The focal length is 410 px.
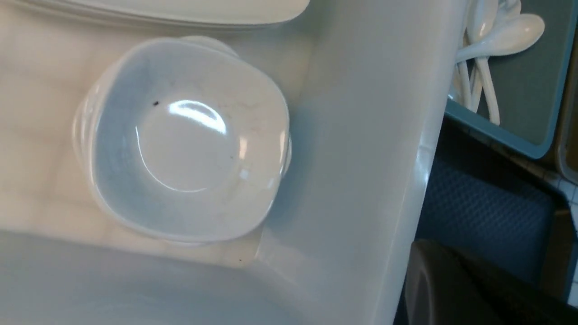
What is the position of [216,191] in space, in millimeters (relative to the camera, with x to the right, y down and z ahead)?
(-52, 17, 287)

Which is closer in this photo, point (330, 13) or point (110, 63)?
point (110, 63)

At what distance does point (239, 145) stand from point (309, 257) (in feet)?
0.334

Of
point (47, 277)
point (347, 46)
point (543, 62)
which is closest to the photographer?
point (47, 277)

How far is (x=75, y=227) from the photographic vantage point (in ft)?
0.965

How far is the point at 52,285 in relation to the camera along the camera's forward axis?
0.228 m

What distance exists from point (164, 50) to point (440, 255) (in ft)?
0.692

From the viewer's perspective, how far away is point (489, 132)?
0.402 meters

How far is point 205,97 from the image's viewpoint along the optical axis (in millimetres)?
286

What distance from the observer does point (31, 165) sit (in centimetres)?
27.9

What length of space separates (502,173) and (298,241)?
366 mm

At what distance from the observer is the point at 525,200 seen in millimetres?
592

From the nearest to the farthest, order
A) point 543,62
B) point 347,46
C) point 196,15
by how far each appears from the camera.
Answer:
point 196,15 → point 347,46 → point 543,62

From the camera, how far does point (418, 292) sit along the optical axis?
0.101m

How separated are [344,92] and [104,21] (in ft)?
0.601

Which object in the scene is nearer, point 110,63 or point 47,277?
point 47,277

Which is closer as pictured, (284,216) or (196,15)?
(196,15)

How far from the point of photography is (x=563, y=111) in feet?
1.551

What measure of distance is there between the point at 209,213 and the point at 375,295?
121mm

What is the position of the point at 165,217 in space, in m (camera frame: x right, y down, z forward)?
(-0.080, 0.032, 0.259)

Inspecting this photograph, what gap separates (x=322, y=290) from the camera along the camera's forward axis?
11.54 inches

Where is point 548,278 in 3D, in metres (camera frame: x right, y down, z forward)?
(0.393, 0.169, 0.623)

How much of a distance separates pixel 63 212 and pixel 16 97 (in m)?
0.084
